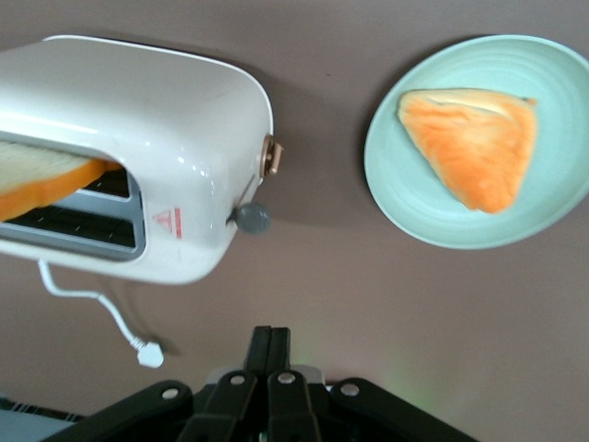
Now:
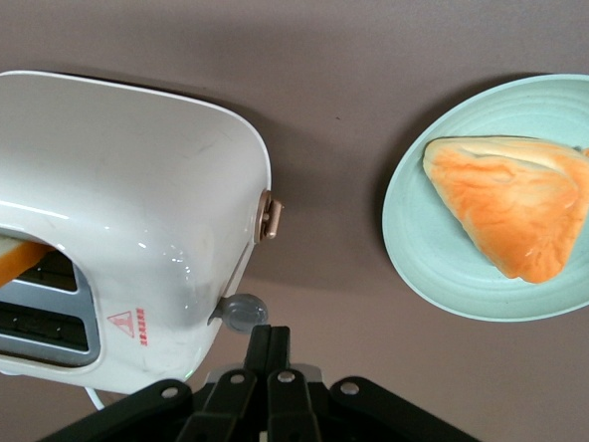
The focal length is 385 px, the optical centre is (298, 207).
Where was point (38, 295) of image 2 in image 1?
[100, 202]
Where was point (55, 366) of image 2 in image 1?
[109, 261]
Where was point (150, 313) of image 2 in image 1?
[185, 211]
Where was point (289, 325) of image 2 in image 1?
[289, 257]
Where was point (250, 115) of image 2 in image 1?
[255, 73]
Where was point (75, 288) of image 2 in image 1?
[128, 195]
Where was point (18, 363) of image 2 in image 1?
[80, 259]
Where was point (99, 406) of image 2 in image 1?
[127, 334]
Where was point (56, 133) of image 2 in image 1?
[107, 82]
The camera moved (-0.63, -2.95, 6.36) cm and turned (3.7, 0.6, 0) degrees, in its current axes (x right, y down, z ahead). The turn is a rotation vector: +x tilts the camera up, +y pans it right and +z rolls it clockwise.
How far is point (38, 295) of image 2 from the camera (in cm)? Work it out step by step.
Same point in image 1: (100, 202)
Lens distortion: small
Corrected for the turn = (100, 202) rotated by (-3.7, -0.6, 0) degrees = (95, 227)
Shift in y = 227 - 295 = -68 px
Pixels from centre = 227 - 207 = 20 px
Depth = (focal length · move down - pixels from centre · move ahead) / shift = (385 · (-2.95) - 20 · 6.36) / (-68) = (-1135.75 - 127.2) / (-68) = -1262.95 / (-68) = 18.6 cm
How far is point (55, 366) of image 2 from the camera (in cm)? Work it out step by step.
Same point in image 1: (109, 261)
Lens distortion: small
Corrected for the turn = (109, 261) rotated by (-3.7, -0.6, 0) degrees = (102, 287)
Shift in y = 287 - 366 = -79 px
Pixels from centre = 287 - 207 = 80 px
Depth = (focal length · move down - pixels from centre · move ahead) / shift = (385 · (-2.95) - 80 · 6.36) / (-79) = (-1135.75 - 508.8) / (-79) = -1644.55 / (-79) = 20.8 cm
